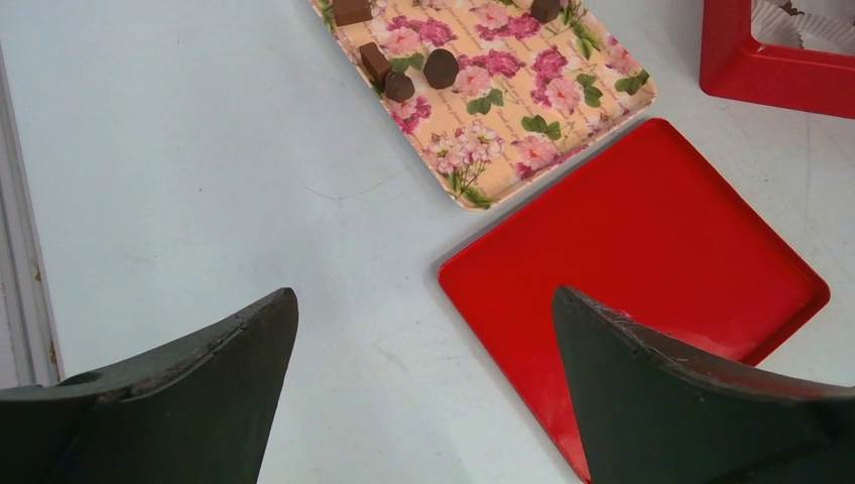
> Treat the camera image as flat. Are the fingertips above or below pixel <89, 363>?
above
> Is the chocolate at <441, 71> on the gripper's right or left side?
right
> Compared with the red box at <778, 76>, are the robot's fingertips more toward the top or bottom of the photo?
bottom
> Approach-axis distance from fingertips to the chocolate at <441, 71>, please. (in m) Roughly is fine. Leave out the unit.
0.28
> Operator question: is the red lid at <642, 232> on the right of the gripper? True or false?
true
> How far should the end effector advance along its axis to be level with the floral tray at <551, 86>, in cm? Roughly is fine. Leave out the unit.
28
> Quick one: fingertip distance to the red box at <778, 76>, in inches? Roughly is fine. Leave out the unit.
15
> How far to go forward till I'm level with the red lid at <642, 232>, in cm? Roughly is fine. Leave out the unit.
15
